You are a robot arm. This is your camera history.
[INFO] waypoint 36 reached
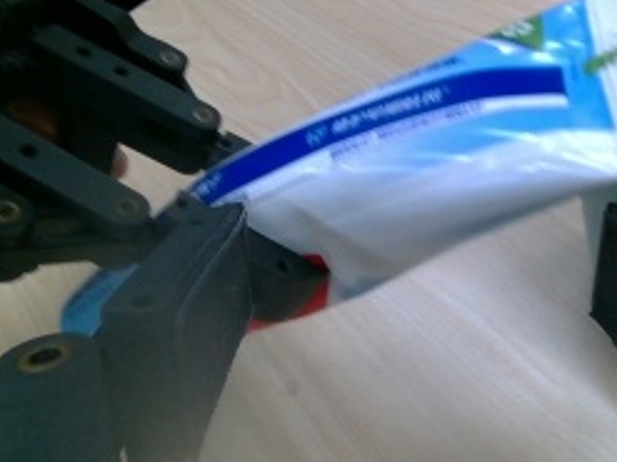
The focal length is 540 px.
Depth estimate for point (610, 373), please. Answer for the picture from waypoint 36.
7.8 inches
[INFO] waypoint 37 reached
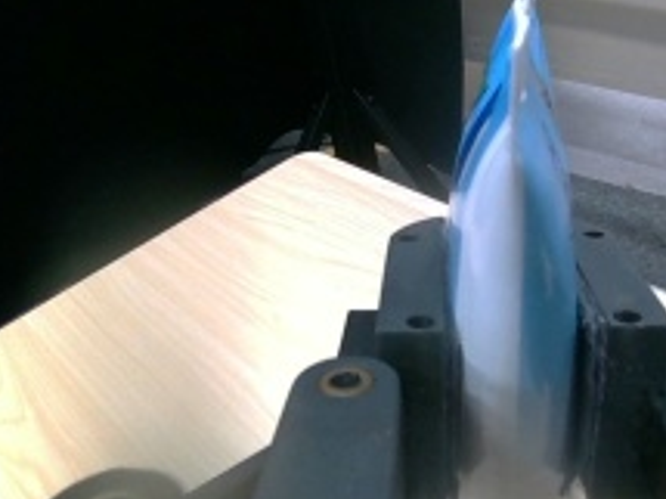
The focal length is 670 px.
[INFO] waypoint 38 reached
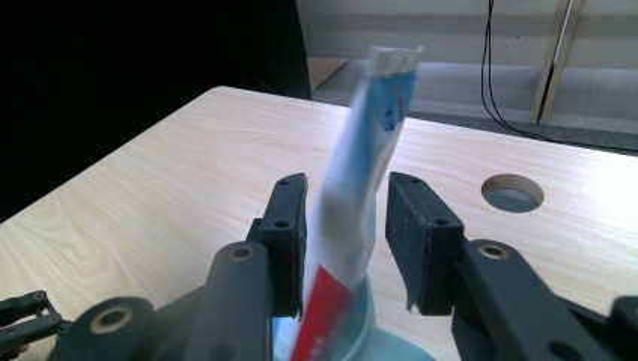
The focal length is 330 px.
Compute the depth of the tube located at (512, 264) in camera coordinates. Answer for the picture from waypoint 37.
3.1 inches
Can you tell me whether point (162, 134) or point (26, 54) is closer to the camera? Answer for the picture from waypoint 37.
point (26, 54)
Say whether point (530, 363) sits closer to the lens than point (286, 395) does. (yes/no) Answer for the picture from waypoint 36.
yes
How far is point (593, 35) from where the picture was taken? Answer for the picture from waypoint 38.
42.5 inches
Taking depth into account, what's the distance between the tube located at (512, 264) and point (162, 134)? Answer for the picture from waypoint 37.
51.8 inches
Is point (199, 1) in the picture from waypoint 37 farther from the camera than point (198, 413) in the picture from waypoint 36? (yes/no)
yes
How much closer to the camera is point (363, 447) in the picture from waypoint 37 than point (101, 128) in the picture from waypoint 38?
39.2 inches
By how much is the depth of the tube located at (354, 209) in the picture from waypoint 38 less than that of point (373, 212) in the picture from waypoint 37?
19.6 inches
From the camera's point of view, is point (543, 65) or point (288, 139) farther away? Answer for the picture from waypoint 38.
point (543, 65)
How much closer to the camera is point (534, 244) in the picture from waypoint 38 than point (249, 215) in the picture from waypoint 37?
15.4 inches
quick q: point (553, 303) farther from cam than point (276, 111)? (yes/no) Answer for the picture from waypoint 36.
no
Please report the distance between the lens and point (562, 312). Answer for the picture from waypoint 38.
2.1 inches
